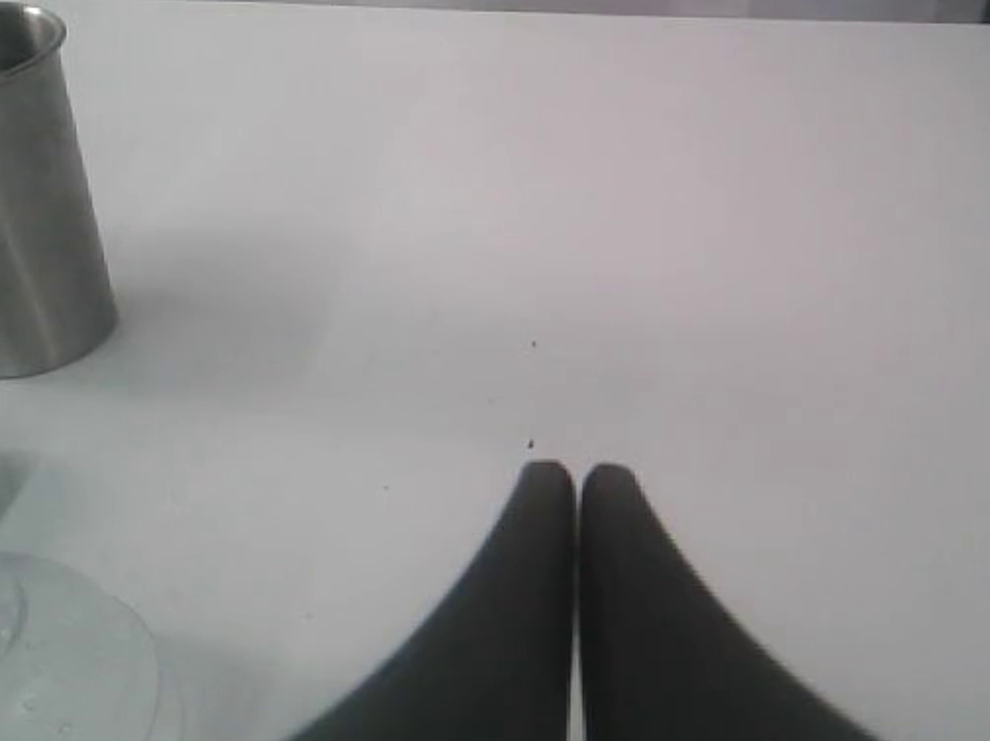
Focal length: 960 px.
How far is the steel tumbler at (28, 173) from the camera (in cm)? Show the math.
Actual span ≈ 13.7 cm
Edge pixels: (28, 6), (28, 375)
Apparent span = 375 − 6 = 369 px
Depth = focal length × actual span / apparent span = 960 × 13.7 / 369 = 35.6 cm
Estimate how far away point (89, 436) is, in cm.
35.3
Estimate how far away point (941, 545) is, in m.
0.31
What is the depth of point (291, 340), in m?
0.40
